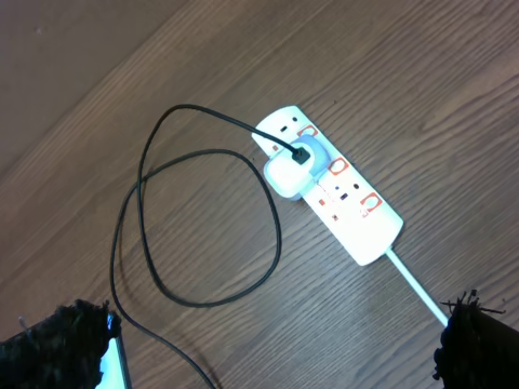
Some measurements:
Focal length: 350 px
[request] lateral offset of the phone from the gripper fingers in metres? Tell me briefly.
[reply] About 0.214 m left, I think.
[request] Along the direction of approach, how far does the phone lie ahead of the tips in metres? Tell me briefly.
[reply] 0.242 m more.
